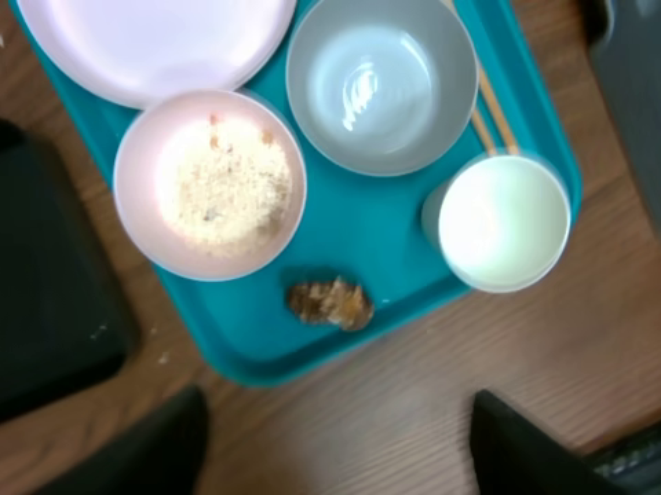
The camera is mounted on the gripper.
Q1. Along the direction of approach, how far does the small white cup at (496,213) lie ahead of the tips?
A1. approximately 16.4 cm

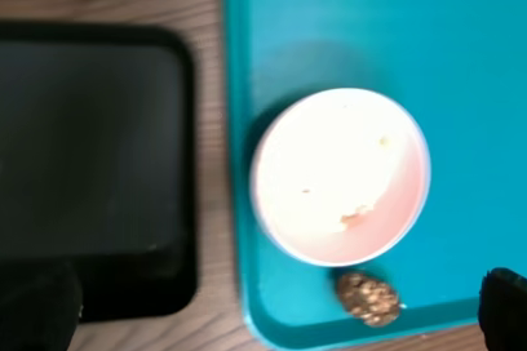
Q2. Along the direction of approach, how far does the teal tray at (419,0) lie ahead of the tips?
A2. approximately 26.5 cm

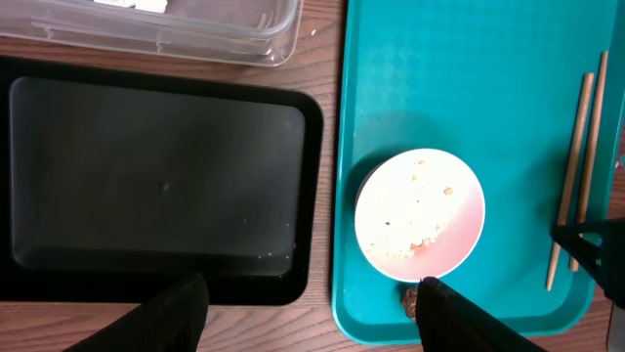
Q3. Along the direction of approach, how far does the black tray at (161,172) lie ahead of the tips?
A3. approximately 18.5 cm

